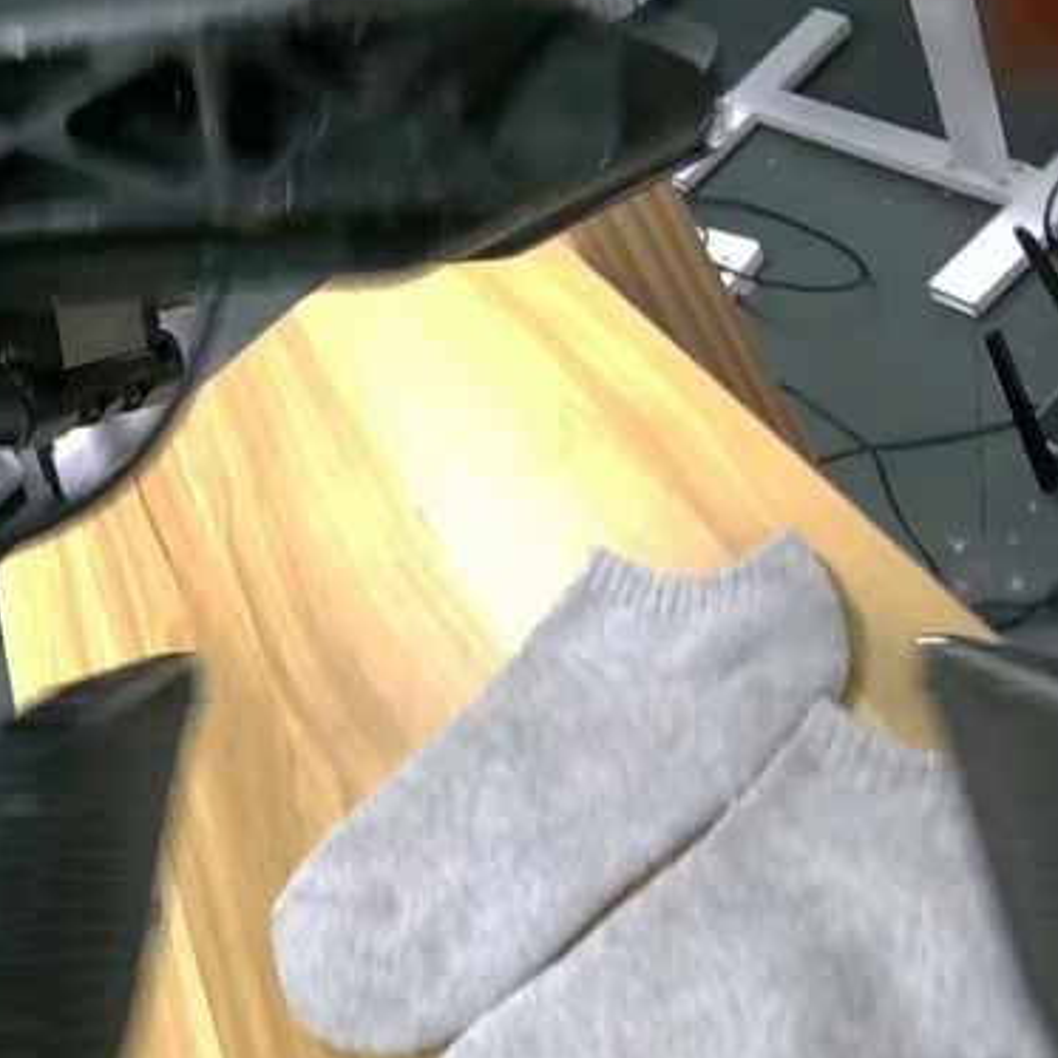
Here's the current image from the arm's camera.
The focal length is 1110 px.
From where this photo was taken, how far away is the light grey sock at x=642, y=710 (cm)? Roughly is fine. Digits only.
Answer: 28
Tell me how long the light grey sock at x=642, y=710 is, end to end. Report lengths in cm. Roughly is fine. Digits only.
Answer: 18
